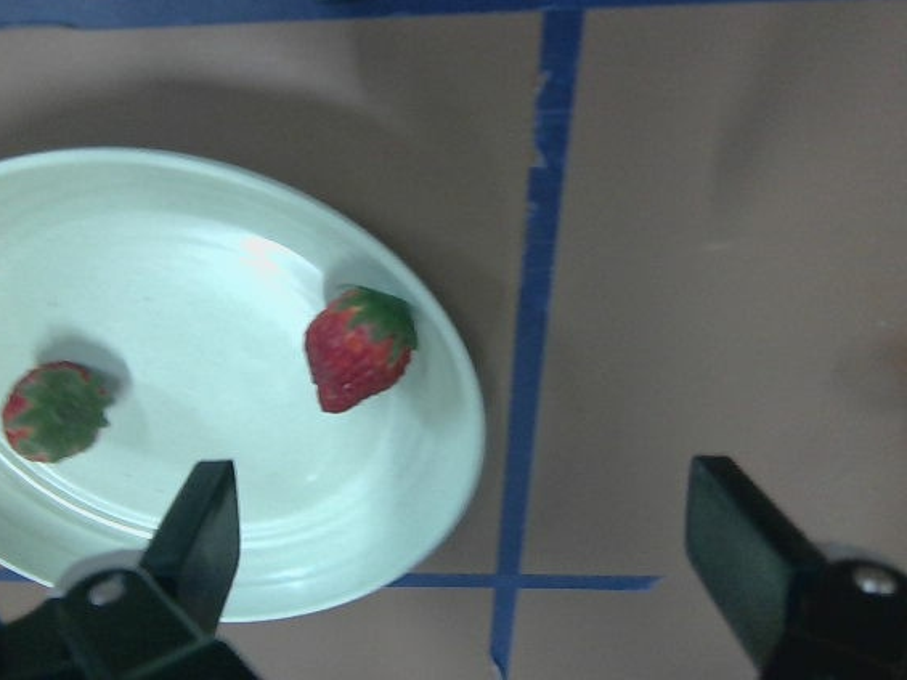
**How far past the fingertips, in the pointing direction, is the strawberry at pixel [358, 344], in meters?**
Approximately 0.053m.

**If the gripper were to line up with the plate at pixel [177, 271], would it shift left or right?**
Pretty sure it's left.

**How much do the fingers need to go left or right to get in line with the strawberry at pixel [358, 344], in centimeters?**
Best guess: 2.6cm left.

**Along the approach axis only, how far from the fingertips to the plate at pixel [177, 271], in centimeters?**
Around 6.6cm to go.

